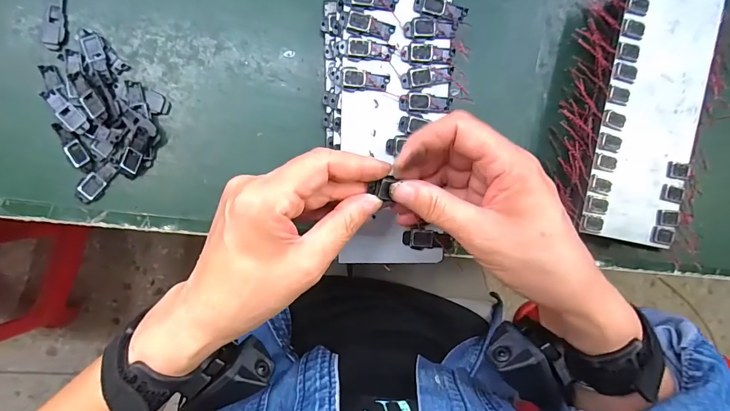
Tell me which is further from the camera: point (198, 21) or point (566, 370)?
point (198, 21)

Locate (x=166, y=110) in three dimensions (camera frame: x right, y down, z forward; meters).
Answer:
(-0.152, -0.072, 0.290)

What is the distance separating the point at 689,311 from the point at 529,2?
1.260m

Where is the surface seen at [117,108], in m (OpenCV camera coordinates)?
(-0.183, -0.072, 0.280)

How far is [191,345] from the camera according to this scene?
0.205 meters

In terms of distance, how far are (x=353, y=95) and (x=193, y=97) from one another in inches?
4.93

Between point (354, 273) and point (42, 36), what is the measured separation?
0.376m

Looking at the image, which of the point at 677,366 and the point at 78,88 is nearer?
the point at 677,366

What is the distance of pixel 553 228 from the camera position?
0.655 feet

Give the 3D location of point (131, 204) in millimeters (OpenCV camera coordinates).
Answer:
(-180, -1, 293)

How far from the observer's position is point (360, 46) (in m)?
0.275

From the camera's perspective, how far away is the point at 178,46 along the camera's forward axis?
290 millimetres

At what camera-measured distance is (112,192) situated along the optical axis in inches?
11.39

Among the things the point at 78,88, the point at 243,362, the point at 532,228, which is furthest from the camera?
the point at 78,88

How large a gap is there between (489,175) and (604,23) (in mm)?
202

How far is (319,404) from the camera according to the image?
0.752ft

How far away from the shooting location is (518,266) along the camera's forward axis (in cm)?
20.5

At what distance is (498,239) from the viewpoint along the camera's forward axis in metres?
0.206

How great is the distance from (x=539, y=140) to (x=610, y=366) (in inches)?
7.29

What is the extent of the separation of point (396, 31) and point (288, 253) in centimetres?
18.4

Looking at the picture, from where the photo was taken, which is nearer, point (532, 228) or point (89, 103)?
point (532, 228)

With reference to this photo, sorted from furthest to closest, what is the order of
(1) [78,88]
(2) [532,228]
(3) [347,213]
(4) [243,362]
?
(1) [78,88]
(4) [243,362]
(3) [347,213]
(2) [532,228]

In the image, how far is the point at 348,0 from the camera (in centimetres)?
27.4
